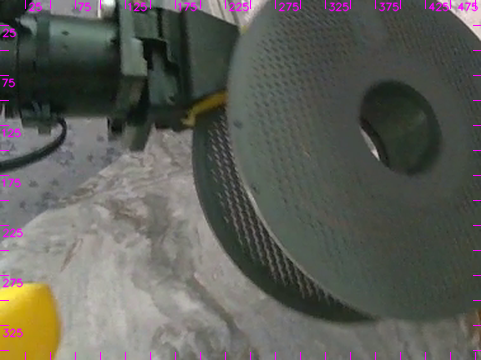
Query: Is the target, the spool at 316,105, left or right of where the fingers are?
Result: right
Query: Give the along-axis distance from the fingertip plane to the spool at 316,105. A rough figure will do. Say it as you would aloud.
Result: fifteen centimetres
